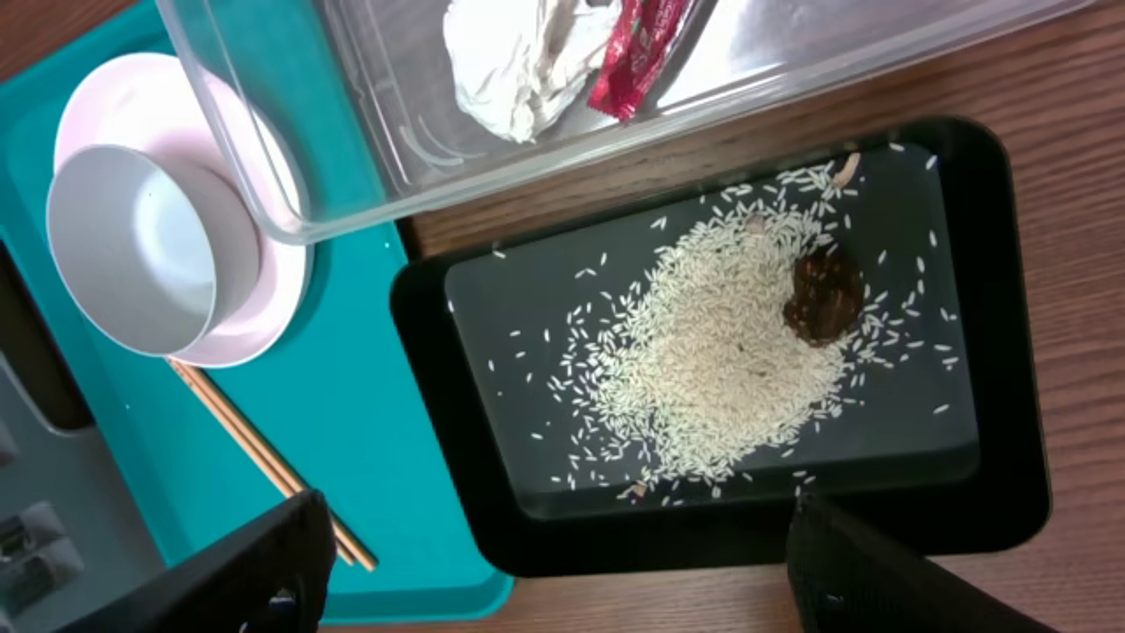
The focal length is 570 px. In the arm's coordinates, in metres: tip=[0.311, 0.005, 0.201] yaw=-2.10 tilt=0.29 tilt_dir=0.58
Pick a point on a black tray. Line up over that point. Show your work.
Black tray: at (939, 475)
Spot straight below the gripper: (667, 265)
Gap right in the image ≈ 0.140 m
Gap up in the image ≈ -0.098 m
Image right, in the arm's axes = (cos(yaw), sin(yaw)) = (cos(-2.10), sin(-2.10)) = (-0.505, -0.863)
Image up, in the arm's axes = (-sin(yaw), cos(yaw)) = (0.863, -0.505)
Move = gap right × image right + gap up × image up = 0.140 × (-0.505, -0.863) + (-0.098) × (0.863, -0.505) = (-0.155, -0.071) m
Target = tip + move = (0.311, 0.005) + (-0.155, -0.071) = (0.156, -0.066) m
Length of the move = √((-0.155)² + (-0.071)²) = 0.170 m
Lined up to begin with (within 0.02 m)? 0.170 ≥ 0.02, so no
